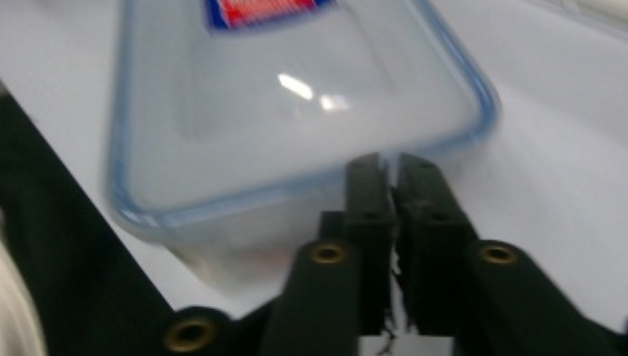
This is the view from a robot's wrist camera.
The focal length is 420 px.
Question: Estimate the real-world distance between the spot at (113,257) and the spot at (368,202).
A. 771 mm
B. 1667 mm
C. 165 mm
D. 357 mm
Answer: C

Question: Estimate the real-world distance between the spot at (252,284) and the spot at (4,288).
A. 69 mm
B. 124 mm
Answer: B

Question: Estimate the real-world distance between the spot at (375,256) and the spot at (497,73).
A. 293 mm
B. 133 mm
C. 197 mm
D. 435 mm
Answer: C

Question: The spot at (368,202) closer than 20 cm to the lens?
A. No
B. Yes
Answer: B

